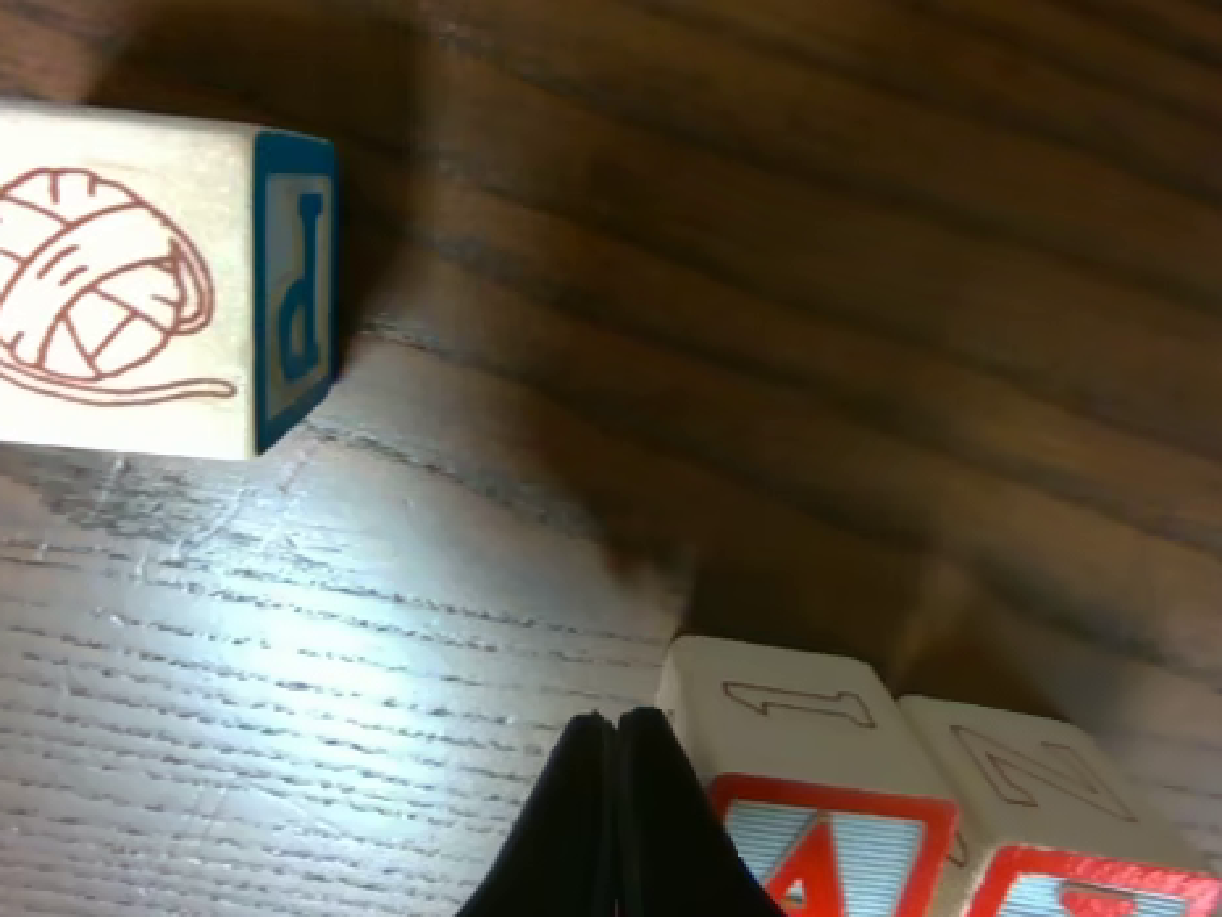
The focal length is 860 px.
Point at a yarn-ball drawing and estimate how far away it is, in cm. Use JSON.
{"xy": [103, 271], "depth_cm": 7.2}
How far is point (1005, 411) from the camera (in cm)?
11.1
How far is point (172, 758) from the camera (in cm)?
12.1
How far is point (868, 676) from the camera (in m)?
0.118
